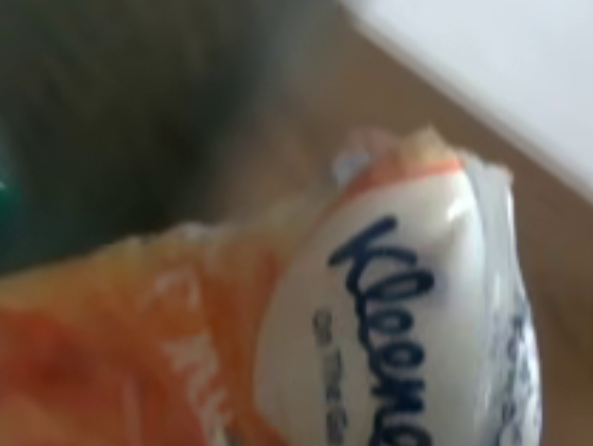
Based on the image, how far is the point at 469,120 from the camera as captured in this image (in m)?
0.655

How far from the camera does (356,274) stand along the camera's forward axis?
89mm

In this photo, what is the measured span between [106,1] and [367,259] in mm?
300

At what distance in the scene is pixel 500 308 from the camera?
8.9 cm

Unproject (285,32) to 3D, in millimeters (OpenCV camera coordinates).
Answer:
(-3, -57, 275)

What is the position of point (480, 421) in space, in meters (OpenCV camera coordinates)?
(0.017, 0.019, 0.086)

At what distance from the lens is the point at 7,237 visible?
422 millimetres

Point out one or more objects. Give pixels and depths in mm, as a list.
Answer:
- soft orange-and-white Kleenex tissue pack [381, 382]: 86 mm

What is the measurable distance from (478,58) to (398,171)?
0.563 m

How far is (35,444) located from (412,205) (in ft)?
0.208

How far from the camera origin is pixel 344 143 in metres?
0.593

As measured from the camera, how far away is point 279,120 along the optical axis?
576 millimetres

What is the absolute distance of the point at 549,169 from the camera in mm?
673

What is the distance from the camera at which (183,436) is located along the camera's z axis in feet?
0.361

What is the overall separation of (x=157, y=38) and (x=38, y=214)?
0.118m
